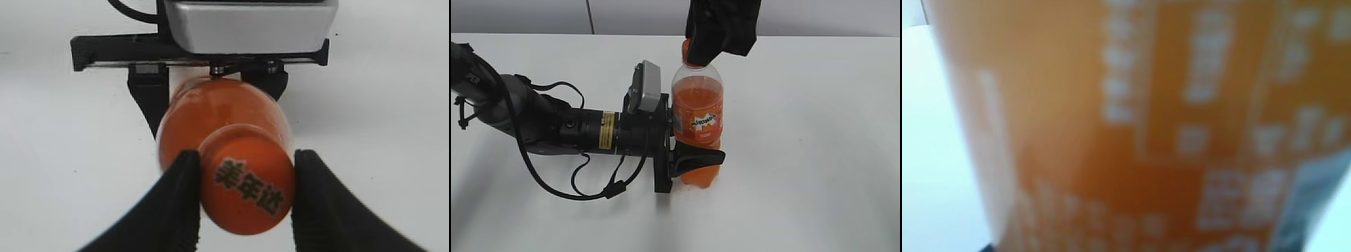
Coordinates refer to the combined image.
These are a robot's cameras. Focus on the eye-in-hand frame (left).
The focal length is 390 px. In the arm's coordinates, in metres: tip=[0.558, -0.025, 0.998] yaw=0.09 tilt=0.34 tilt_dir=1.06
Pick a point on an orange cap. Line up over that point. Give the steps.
Orange cap: pixel (248, 190)
Where the gripper would land: (248, 179)
Error right in the image ~ -0.004 m
Error up in the image ~ 0.002 m
Image right, in the arm's axes = (cos(yaw), sin(yaw)) = (cos(0.09), sin(0.09)) = (0.996, 0.090)
Image up, in the arm's axes = (-sin(yaw), cos(yaw)) = (-0.090, 0.996)
Move = error right * image right + error up * image up = -0.004 * (0.996, 0.090) + 0.002 * (-0.090, 0.996) = (-0.004, 0.002) m
Goal = tip + move = (0.558, -0.025) + (-0.004, 0.002) = (0.554, -0.023) m
Distance to move = sqrt((-0.004)**2 + 0.002**2) = 0.004 m
Lined up already (within 0.02 m)? 0.004 < 0.02, so yes
